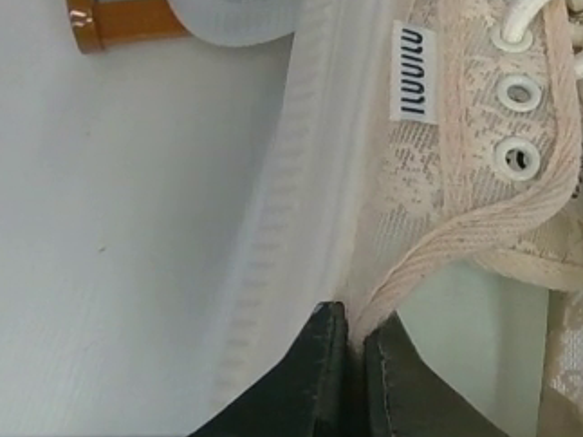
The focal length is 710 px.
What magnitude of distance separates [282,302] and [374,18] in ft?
0.214

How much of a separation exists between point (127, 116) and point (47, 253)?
8.2 cm

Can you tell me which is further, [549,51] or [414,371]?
[549,51]

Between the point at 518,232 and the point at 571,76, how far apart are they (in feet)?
0.129

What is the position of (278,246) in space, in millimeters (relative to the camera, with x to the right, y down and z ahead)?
(-3, 6, 158)

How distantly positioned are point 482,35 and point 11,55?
29.4 centimetres

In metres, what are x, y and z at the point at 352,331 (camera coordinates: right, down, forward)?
(0.011, 0.020, 0.127)

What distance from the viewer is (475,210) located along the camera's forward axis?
14.2 centimetres

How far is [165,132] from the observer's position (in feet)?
1.249

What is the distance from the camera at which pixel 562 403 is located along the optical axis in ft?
0.513

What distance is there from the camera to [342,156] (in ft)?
0.486

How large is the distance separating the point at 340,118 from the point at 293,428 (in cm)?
8.5

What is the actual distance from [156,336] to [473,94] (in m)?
0.257

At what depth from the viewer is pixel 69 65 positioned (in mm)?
381

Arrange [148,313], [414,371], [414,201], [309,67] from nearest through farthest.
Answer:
1. [414,371]
2. [414,201]
3. [309,67]
4. [148,313]

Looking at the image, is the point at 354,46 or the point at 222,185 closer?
the point at 354,46

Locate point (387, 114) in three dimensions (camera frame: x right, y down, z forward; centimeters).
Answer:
(2.0, -2.2, 14.9)

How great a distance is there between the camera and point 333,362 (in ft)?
0.354

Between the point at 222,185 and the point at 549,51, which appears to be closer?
the point at 549,51

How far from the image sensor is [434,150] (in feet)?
0.481

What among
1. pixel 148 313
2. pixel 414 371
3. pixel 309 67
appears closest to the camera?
pixel 414 371

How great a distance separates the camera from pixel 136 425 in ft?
1.187

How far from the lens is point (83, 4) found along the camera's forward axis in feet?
1.158
